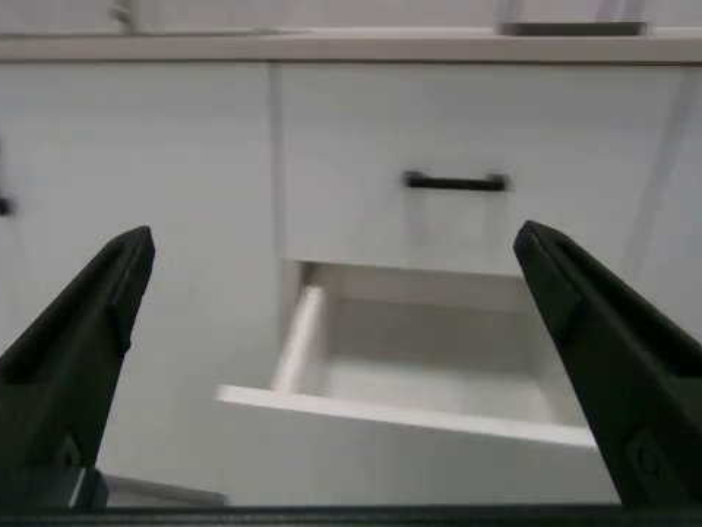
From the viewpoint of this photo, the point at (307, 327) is 20 inches away.
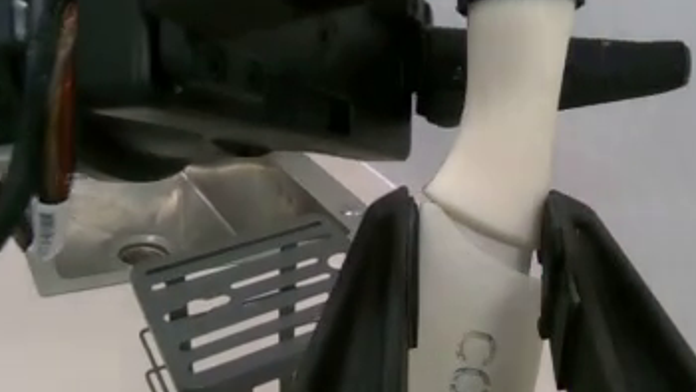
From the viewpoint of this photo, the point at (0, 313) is 25 inches away.
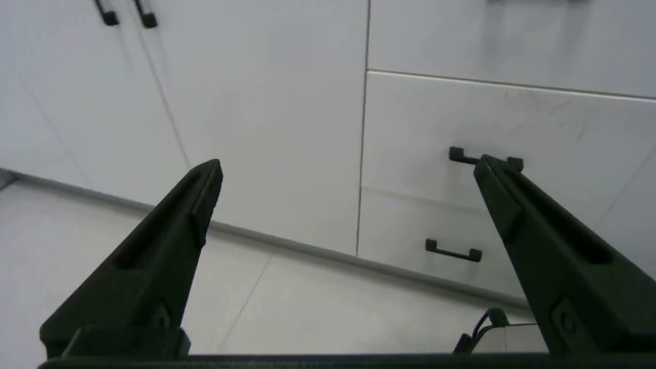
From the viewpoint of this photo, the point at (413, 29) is 16 inches away.
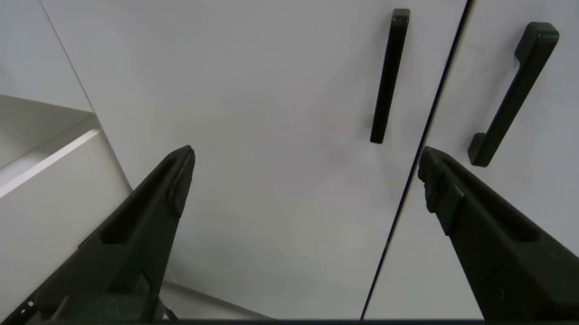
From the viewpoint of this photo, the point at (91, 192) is 17 inches away.
